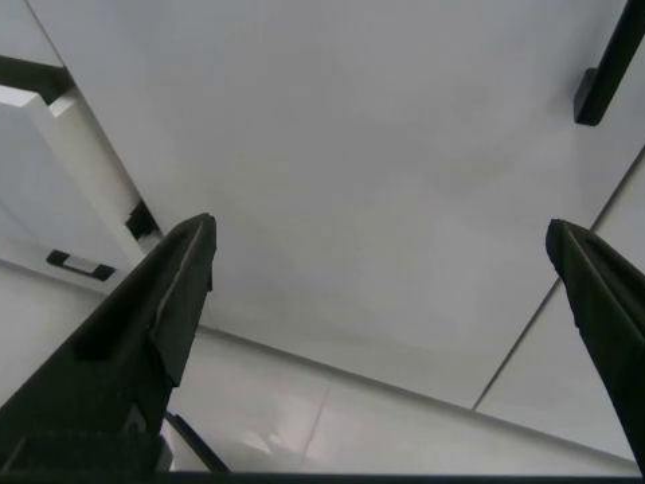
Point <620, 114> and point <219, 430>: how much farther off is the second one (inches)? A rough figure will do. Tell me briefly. Point <219, 430> is farther by 17 inches.
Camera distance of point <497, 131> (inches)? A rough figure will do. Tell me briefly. Somewhere near 10 inches.
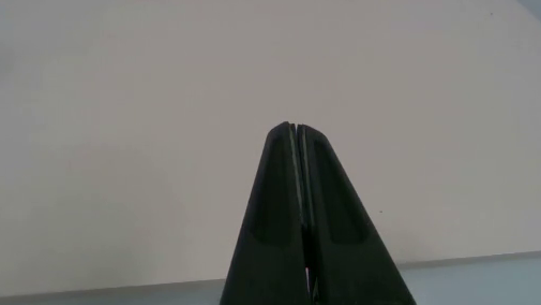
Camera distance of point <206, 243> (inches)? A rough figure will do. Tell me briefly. Somewhere near 12 inches.
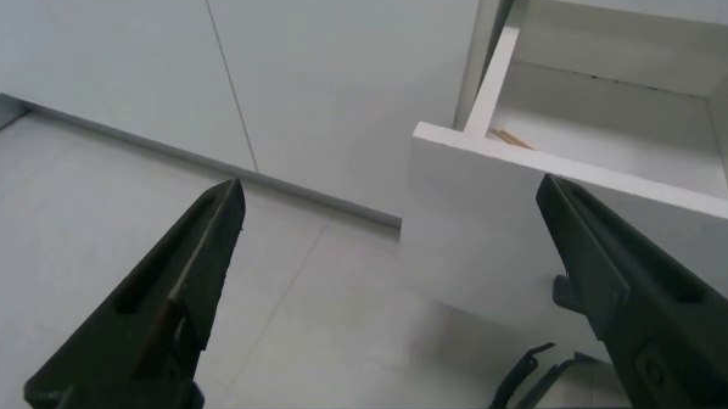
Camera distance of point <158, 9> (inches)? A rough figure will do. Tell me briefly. Somewhere near 25 inches.
